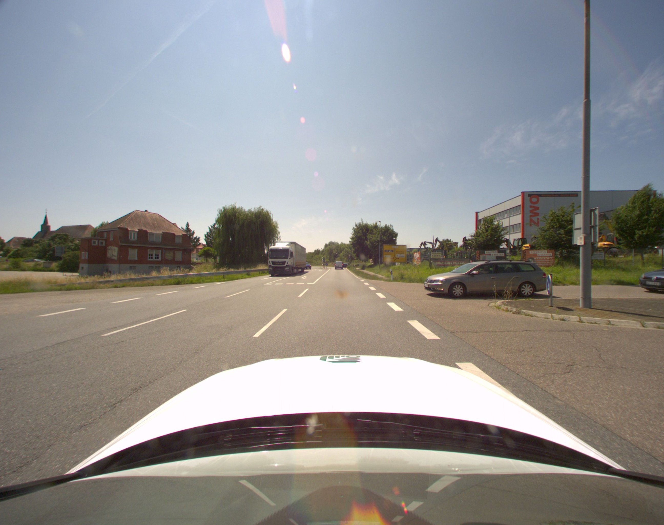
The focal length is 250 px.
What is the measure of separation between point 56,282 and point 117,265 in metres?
34.0

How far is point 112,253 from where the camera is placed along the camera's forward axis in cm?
4589

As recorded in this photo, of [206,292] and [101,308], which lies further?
[206,292]

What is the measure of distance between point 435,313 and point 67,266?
313 feet

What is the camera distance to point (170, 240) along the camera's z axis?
52.2 metres

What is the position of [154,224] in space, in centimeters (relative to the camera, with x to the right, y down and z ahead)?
(-3758, -748, 5112)

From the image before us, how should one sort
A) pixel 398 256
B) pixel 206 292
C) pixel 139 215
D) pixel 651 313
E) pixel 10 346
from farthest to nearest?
pixel 139 215 > pixel 398 256 > pixel 206 292 > pixel 651 313 > pixel 10 346

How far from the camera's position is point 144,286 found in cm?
1794

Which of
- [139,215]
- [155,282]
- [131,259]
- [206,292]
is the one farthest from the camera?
[139,215]

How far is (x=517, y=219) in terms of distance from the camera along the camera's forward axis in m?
48.6

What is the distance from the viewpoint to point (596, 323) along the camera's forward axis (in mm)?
5897

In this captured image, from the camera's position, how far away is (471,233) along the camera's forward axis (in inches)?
1045

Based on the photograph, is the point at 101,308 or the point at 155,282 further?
the point at 155,282

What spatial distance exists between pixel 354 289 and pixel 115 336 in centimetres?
969

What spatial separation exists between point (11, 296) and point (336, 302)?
60.4 feet

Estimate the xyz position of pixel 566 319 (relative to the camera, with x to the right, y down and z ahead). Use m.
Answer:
(5.79, 1.45, 6.26)

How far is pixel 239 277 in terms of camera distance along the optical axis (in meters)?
23.5

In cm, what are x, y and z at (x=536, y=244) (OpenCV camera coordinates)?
(2190, -180, 2725)

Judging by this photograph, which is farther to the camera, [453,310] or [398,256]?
[398,256]

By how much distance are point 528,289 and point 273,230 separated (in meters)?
48.3

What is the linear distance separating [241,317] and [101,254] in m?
57.8

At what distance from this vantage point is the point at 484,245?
82.9 feet

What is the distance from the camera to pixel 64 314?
25.8 ft
